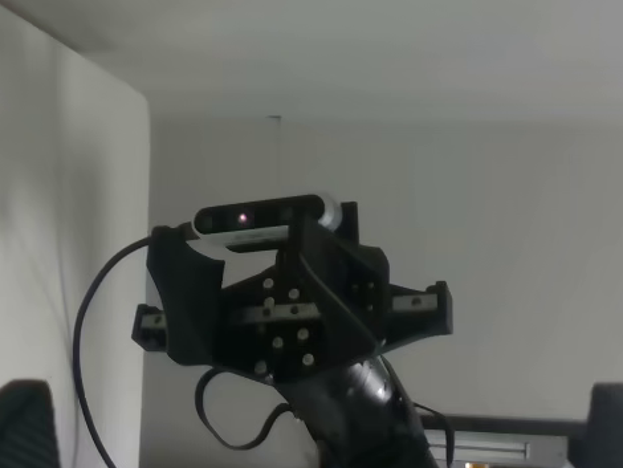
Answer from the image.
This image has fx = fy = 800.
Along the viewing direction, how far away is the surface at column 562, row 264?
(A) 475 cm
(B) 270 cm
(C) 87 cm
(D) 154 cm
C
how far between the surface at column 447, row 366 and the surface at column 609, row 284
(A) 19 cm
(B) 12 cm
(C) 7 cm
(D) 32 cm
A
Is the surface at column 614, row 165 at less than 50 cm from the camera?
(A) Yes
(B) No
B
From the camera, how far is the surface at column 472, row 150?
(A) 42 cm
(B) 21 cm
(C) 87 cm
C
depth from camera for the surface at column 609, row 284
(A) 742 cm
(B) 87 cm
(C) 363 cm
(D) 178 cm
B
